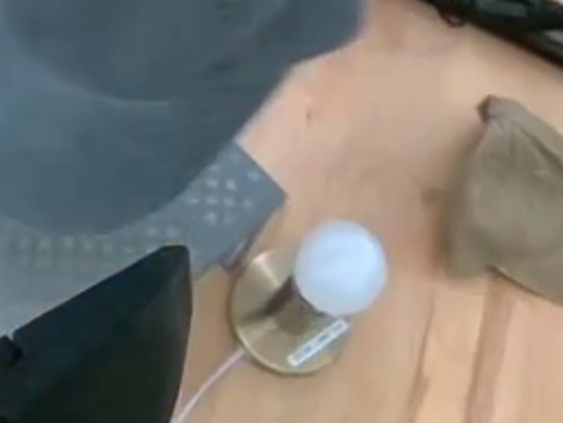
Is it accurate to tell a viewer of this photo that the white round lamp bulb sits on the left side of the tan hat?
Yes
Would the tan hat mostly fit inside a crop of the image's right half?
Yes
